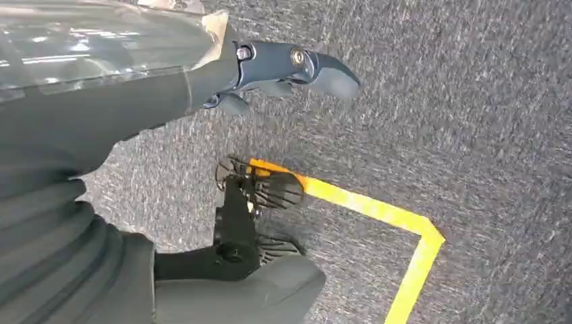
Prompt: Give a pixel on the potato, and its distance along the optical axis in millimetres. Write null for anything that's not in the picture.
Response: null

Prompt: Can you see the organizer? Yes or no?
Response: No

